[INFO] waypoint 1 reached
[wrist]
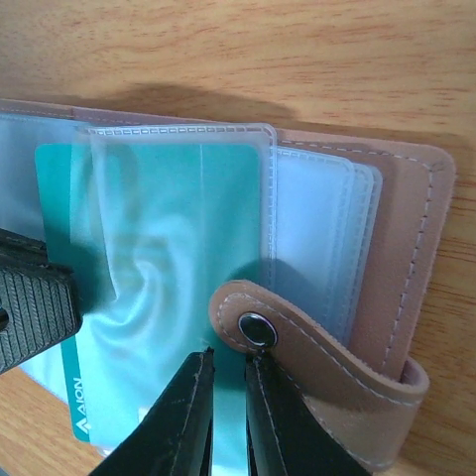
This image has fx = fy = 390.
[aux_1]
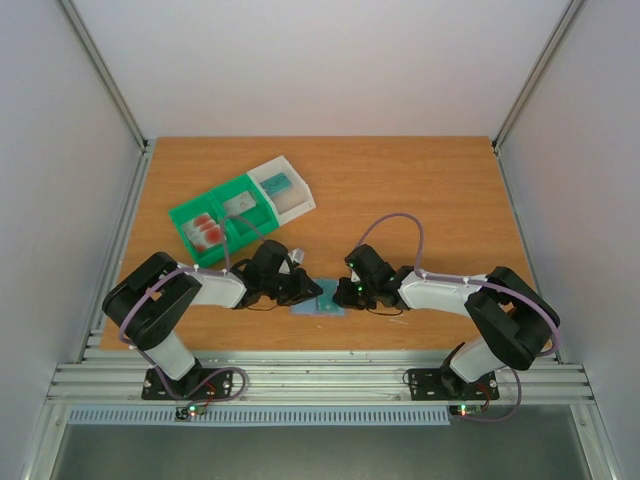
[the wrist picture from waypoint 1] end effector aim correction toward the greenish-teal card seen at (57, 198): 43 millimetres left; 38 millimetres up
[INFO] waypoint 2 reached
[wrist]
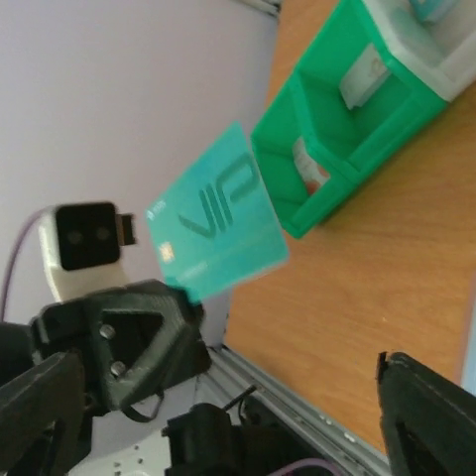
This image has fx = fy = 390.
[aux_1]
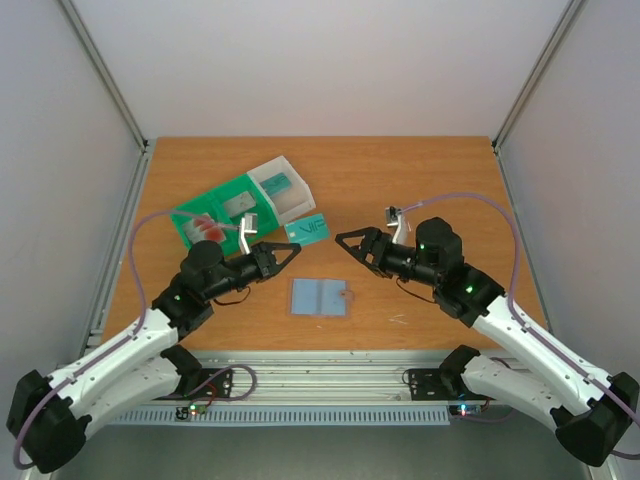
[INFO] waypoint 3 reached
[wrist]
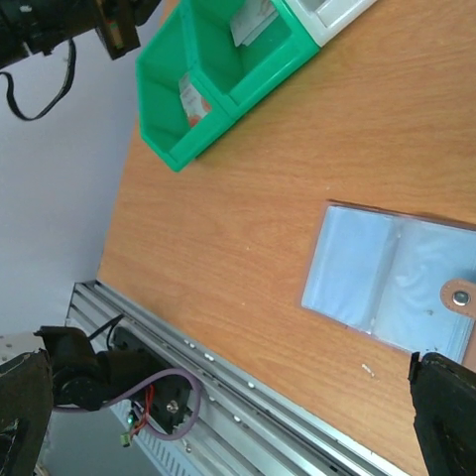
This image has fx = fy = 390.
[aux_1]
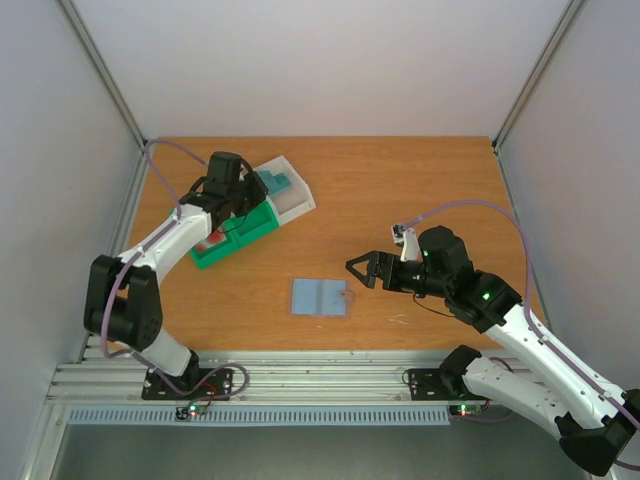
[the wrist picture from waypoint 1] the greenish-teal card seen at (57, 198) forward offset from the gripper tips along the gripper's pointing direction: 19 millimetres
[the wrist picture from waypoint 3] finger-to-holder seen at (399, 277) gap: 242 millimetres
